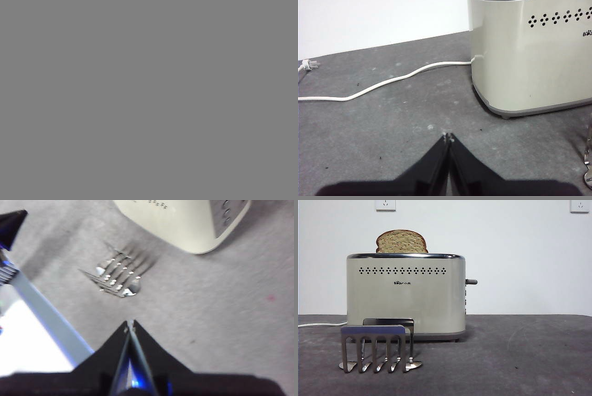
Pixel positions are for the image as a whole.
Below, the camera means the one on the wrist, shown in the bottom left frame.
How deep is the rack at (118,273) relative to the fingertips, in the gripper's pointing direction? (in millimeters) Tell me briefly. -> 351 millimetres along the approach axis.
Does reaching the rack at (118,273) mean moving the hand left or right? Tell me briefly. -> Left.
